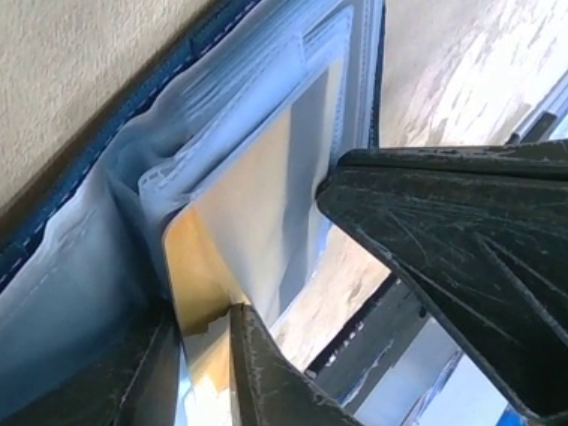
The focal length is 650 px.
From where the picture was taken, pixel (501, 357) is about 6 in away.
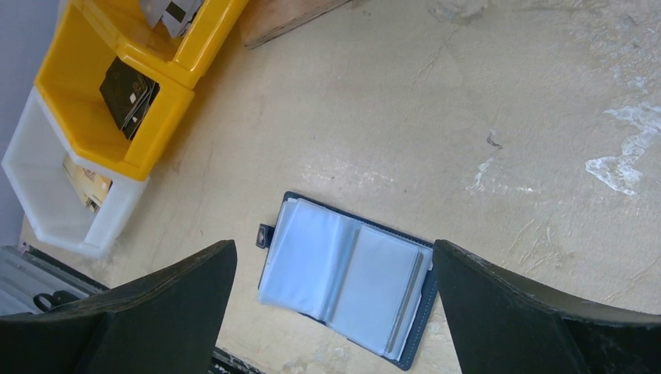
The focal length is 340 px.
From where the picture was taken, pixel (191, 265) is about 4 in away.
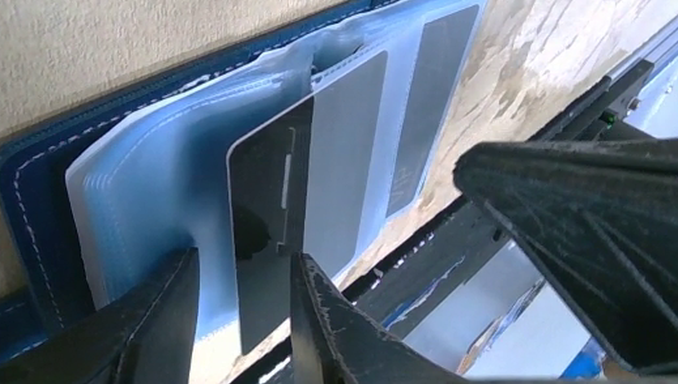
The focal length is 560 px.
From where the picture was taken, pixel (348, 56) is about 6 in away.
